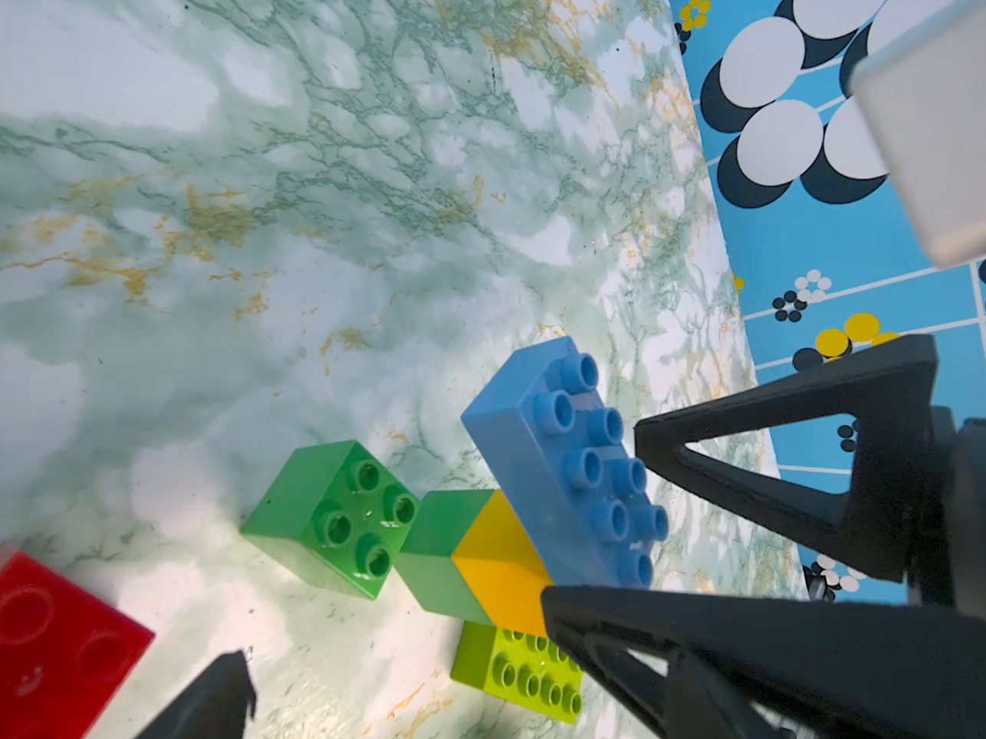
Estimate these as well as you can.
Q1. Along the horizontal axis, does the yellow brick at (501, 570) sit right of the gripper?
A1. Yes.

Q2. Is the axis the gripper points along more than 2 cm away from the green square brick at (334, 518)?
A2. Yes.

